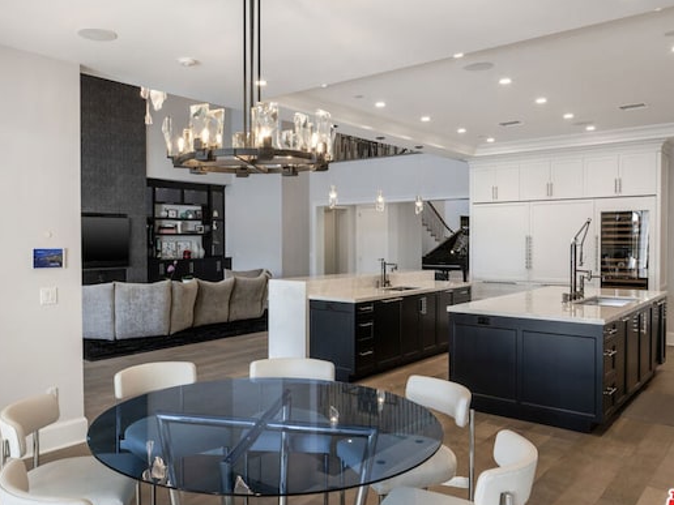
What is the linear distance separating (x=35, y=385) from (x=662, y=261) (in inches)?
291

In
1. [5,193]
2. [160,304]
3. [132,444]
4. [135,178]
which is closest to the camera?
[132,444]

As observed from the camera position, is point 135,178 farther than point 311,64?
Yes

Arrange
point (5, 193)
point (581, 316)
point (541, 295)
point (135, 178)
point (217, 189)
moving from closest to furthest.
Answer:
point (5, 193), point (581, 316), point (541, 295), point (135, 178), point (217, 189)

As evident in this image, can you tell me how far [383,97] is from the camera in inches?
223

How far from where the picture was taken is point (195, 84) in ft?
15.0

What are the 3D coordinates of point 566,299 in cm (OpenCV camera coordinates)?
(212, 44, 534)

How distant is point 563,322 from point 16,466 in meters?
3.74

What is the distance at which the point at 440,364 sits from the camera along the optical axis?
6.44m

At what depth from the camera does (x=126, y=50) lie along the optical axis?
3699 millimetres

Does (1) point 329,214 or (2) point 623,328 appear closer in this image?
(2) point 623,328

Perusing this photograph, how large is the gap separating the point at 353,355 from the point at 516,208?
4149 mm

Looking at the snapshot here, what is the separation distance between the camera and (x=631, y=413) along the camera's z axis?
15.7 feet

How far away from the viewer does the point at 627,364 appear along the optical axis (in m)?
4.89

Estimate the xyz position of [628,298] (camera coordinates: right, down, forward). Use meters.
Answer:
(2.86, 0.45, 5.67)

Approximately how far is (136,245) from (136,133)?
7.52 feet

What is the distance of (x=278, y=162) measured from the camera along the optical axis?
296cm

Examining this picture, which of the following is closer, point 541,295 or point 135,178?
point 541,295

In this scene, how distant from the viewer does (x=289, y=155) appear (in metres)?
2.86

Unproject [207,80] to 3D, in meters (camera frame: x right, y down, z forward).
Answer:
(-1.05, -1.38, 4.48)

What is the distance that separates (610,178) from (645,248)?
3.35 feet

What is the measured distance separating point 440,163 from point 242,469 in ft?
32.0

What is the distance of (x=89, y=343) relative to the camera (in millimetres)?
7020
